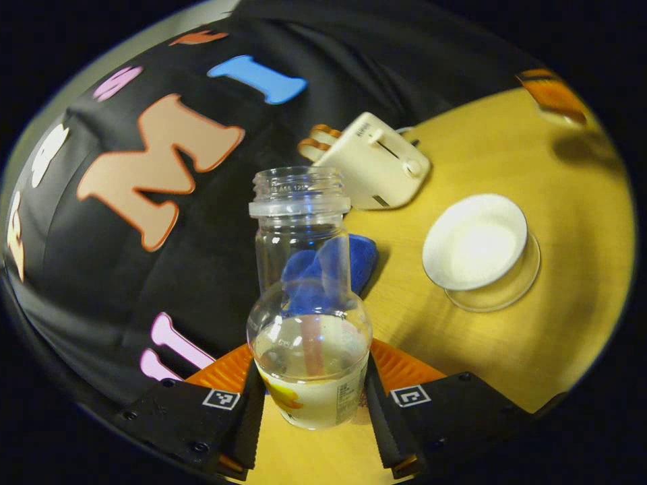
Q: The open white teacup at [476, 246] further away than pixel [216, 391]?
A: yes
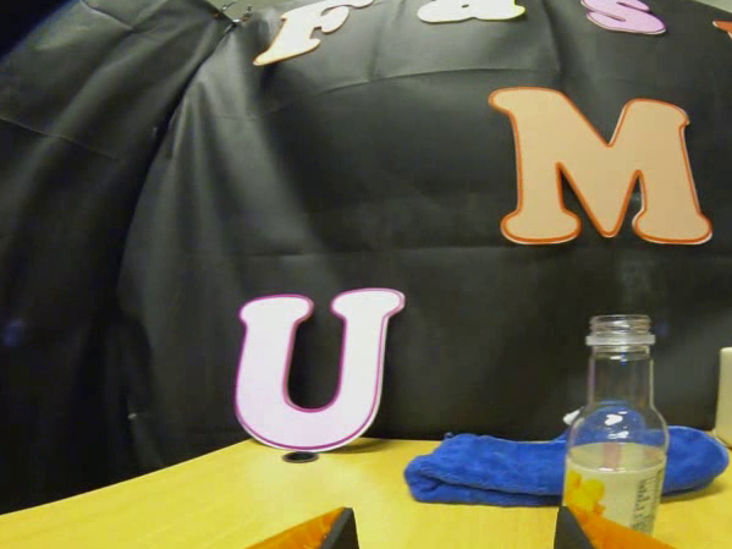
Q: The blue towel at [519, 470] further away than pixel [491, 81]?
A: no
